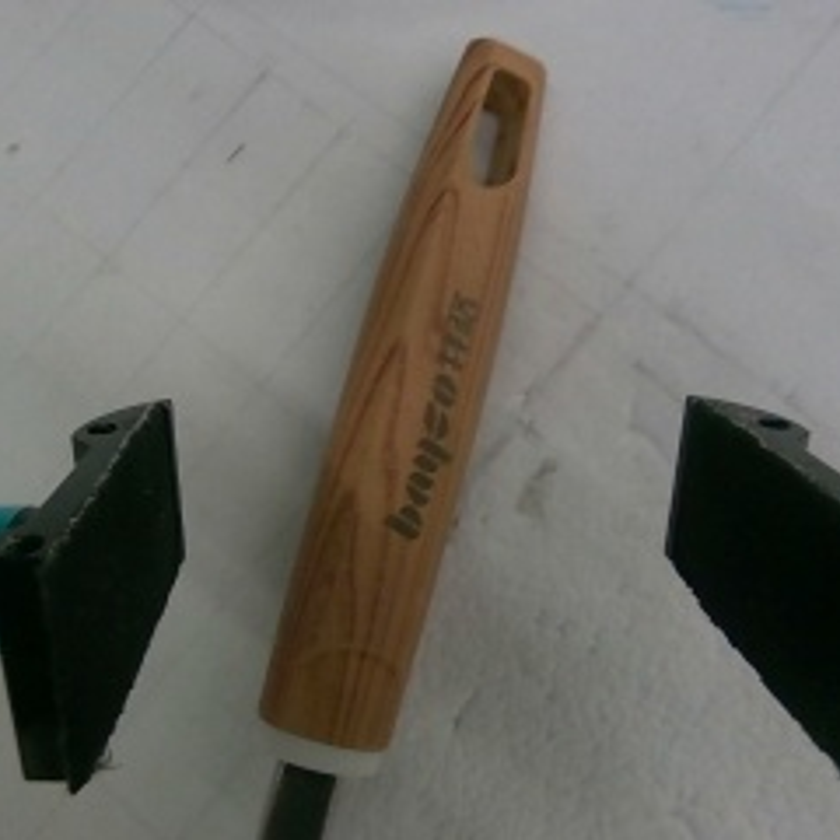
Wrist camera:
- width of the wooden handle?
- 2.1 centimeters.
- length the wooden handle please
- 11.3 centimeters.
